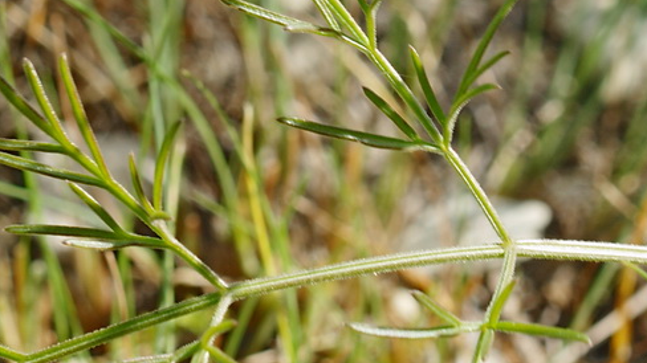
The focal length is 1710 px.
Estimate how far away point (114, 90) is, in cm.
24.8
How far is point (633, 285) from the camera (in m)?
0.246
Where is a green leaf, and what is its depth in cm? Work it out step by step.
Position in the image: (353, 135)
Edge pixels: (280, 119), (422, 149)
Span in pixels = sqrt((422 - 280)^2 + (149 - 119)^2) = 145 px
Actual span ≈ 1.4 cm
Depth = focal length * actual span / span in pixels = 1710 * 1.4 / 145 = 16.5 cm
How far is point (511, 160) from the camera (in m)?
0.256
